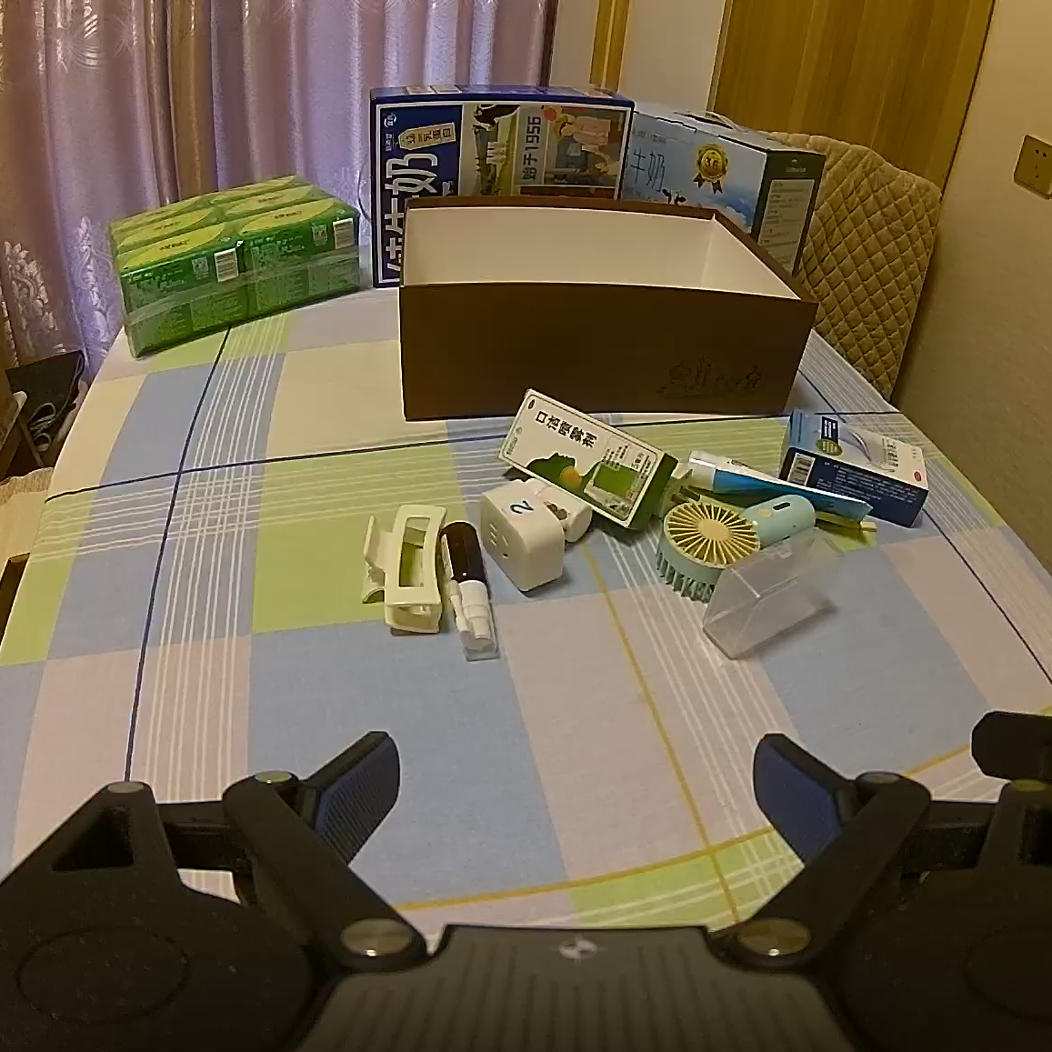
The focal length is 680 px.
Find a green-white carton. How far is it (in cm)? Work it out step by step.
Pixel: (586, 460)
Edges: (570, 493), (603, 423)
Apparent size = √((603 - 570)² + (493 - 423)²) = 77 px
Real size ≈ 5.2 cm
Depth = focal length × real size / apparent size = 680 × 5.2 / 77 = 45.9 cm
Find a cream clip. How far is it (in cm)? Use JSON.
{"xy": [408, 569], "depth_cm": 38.8}
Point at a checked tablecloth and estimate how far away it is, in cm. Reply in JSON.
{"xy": [322, 710], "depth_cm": 34.2}
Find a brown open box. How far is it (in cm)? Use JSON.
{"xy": [595, 342], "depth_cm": 50.8}
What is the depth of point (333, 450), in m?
0.498
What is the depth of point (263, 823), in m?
0.078
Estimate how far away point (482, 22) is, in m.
1.177
